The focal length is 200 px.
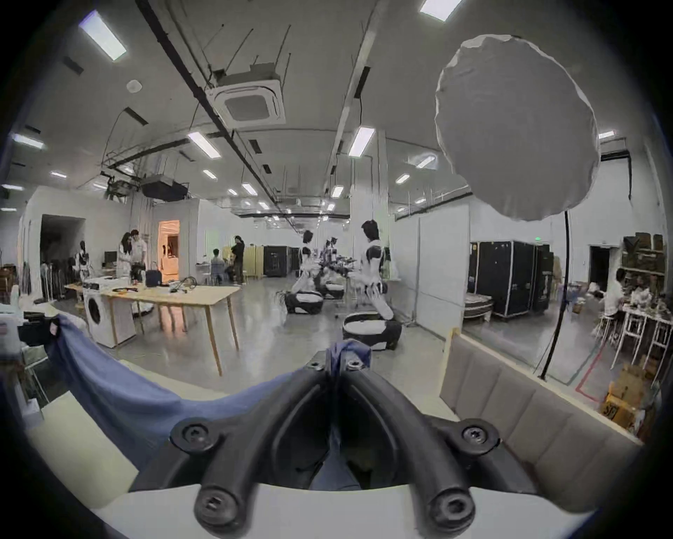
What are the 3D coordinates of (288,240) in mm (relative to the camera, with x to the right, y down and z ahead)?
(-1939, -1181, 7820)

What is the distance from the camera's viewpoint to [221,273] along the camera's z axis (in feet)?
18.438

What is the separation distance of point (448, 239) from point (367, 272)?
3.890 ft

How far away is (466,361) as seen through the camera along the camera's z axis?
642 mm

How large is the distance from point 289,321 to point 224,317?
49.60 inches

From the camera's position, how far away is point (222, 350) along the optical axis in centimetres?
203.8

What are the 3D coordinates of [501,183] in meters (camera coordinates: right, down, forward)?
(0.736, -0.388, 0.632)

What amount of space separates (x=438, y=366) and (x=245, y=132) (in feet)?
24.732

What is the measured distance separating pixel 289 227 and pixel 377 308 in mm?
6462

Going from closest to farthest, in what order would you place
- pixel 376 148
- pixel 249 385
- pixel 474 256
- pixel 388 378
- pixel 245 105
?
pixel 249 385
pixel 388 378
pixel 245 105
pixel 474 256
pixel 376 148

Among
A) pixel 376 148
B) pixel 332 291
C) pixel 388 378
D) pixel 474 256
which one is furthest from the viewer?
pixel 376 148

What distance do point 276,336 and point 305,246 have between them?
165.6 cm

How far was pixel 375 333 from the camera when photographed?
2.135 m

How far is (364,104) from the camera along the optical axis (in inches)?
154.94

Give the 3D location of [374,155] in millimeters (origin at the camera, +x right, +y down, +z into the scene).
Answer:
(1180, -3527, 5438)

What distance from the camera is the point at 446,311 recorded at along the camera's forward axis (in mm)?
2335

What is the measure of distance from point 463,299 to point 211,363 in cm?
294.6

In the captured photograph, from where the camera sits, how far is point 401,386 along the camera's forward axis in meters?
1.505

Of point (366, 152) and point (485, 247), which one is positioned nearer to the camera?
point (485, 247)

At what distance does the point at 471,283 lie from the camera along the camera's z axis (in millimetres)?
3616

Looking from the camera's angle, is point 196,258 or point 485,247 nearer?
point 485,247

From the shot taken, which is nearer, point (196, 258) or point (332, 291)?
point (332, 291)

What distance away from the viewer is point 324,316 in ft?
11.741
